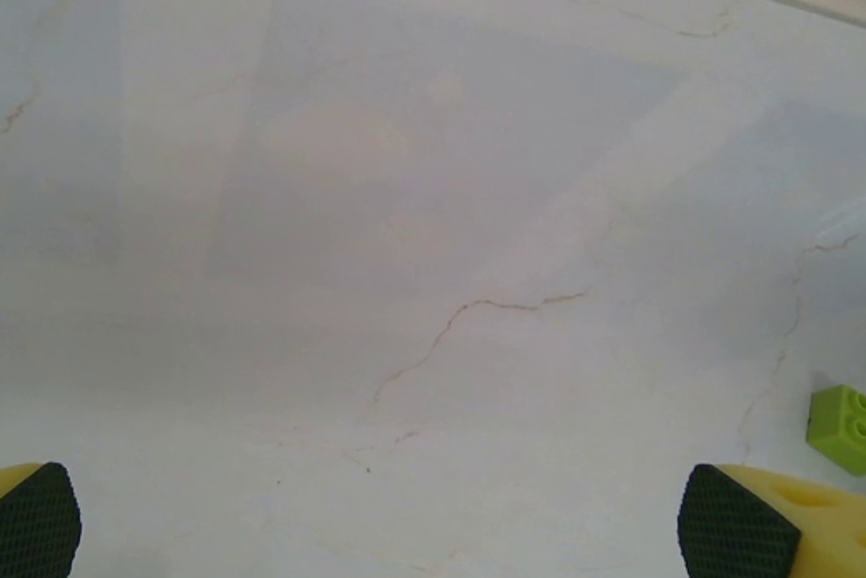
After going 40 cm forward, am I still short of the loose lime-green brick?
No
The loose lime-green brick right of the gripper?
Yes
